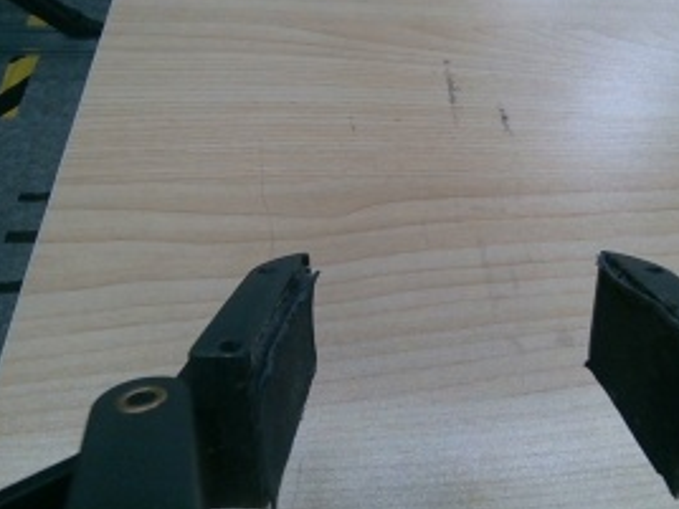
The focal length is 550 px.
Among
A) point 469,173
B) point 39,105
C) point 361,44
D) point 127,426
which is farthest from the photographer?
point 39,105

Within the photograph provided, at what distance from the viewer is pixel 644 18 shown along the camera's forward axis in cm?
26.8

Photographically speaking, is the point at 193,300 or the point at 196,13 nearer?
the point at 193,300

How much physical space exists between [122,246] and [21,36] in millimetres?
1286

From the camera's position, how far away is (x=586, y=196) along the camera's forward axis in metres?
0.201

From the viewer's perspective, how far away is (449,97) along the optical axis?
9.11 inches

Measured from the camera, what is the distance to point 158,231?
19.2 cm

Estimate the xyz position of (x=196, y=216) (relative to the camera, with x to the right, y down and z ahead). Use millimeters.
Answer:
(-48, -13, 195)

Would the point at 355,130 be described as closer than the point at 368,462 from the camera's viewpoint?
No

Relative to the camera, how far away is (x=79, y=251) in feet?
0.614

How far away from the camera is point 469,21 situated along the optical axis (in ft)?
0.863

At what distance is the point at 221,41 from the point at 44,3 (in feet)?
3.704

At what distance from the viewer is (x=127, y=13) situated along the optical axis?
0.259 m

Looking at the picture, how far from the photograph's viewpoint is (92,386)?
0.161 metres

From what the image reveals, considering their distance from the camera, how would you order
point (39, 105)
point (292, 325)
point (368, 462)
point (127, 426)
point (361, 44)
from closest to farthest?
point (127, 426), point (292, 325), point (368, 462), point (361, 44), point (39, 105)

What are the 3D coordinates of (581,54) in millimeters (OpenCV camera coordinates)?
(115, -95, 250)

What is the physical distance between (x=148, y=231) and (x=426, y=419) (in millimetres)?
110

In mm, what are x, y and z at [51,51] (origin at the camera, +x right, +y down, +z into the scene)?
(-589, -419, 1207)

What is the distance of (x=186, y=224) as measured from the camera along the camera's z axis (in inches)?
7.61

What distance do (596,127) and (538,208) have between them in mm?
56

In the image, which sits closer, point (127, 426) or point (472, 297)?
point (127, 426)

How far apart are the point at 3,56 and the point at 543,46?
4.116 feet

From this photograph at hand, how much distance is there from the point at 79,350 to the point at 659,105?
245 mm
